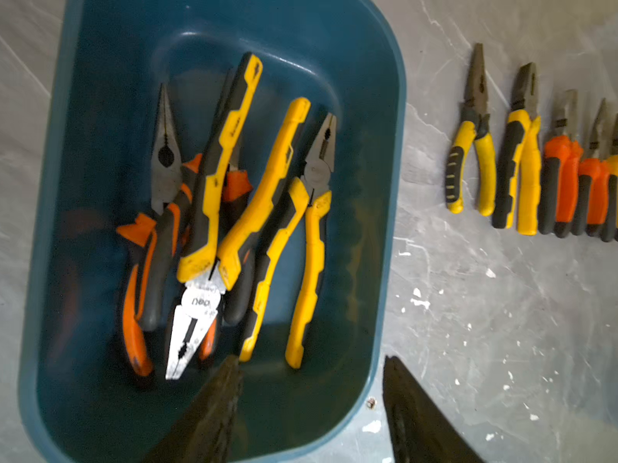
> Tell me the distance from the viewpoint to the storage box at (393, 200). (in millimeters) Number only.
156
> Distance from pixel (136, 18) to the storage box at (393, 200)? (in millimeters) Number only.
173
> Measure pixel (72, 186) to pixel (177, 267), straight line. (in millimeters) Number only.
60
> What's the distance to pixel (177, 267) from the camera position? (in millimeters) Number only.
149
> Please determine whether pixel (72, 186) is closer to the camera than pixel (21, 225).
Yes.
> Is the gap between the camera and pixel (136, 18) smaller than 60 millimeters?
No.
